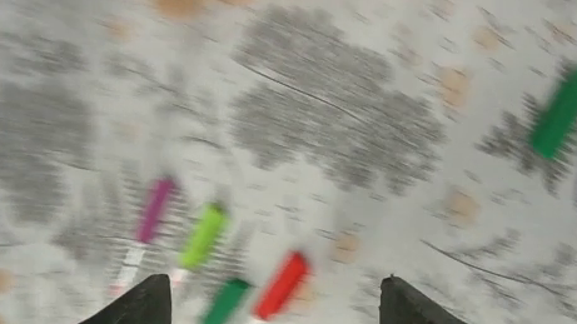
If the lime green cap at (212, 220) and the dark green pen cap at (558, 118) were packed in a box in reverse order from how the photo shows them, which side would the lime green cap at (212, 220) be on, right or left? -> right
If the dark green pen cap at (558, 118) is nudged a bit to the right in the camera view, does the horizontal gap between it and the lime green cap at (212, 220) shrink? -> no
